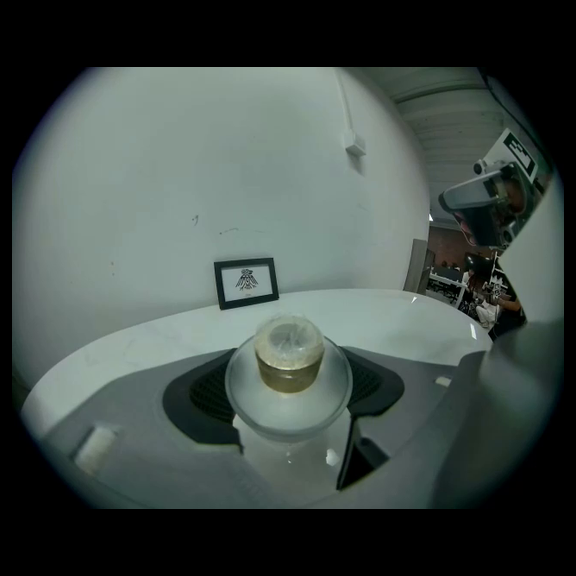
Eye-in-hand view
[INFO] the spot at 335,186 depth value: 37.5 cm
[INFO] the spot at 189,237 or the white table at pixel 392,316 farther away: The white table at pixel 392,316
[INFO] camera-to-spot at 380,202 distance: 51.1 cm
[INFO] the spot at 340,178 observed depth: 37.4 cm
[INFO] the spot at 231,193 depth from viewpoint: 26.0 cm
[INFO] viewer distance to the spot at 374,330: 24.5 cm
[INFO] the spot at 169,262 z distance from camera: 24.1 cm
